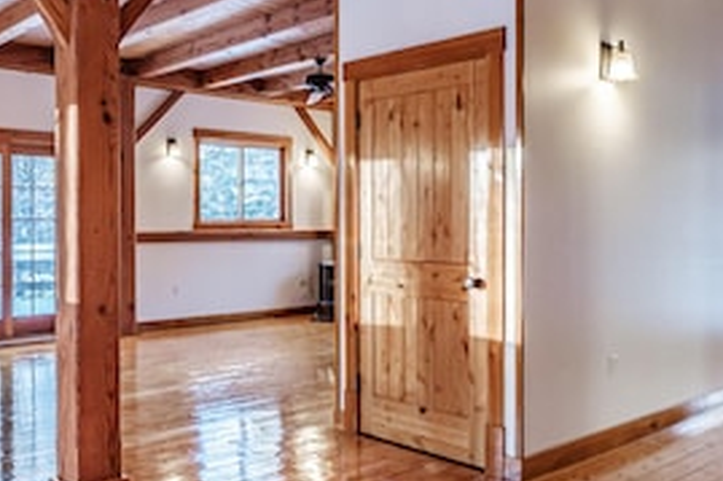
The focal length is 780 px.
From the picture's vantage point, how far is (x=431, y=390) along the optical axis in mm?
4367

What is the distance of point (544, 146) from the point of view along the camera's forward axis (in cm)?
410

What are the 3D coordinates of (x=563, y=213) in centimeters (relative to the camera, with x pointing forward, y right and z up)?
(423, 103, 14)

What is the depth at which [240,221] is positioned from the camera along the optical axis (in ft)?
33.3

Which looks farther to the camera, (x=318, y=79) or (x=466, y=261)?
(x=318, y=79)

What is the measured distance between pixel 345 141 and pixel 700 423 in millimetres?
2883

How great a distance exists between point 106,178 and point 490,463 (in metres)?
2.36

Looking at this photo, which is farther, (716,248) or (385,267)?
(716,248)

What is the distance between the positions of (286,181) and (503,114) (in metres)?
7.03

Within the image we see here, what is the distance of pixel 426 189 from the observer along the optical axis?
14.4ft

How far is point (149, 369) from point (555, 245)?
3.95 m

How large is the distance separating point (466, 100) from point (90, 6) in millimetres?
1951

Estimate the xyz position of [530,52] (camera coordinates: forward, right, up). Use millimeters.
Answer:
(3980, 816, 935)

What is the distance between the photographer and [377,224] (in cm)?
464

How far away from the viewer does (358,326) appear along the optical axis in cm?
475

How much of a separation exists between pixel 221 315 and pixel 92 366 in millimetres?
6245

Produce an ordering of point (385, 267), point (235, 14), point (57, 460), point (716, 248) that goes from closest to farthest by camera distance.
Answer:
point (57, 460), point (385, 267), point (716, 248), point (235, 14)

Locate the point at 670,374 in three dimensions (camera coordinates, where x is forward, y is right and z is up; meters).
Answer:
(5.13, 1.89, -0.83)

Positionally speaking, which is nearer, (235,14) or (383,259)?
(383,259)

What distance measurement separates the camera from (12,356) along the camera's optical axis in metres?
7.09

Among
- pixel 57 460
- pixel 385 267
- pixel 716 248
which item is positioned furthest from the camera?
pixel 716 248

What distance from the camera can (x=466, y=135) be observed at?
4166 mm

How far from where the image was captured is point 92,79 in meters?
3.58
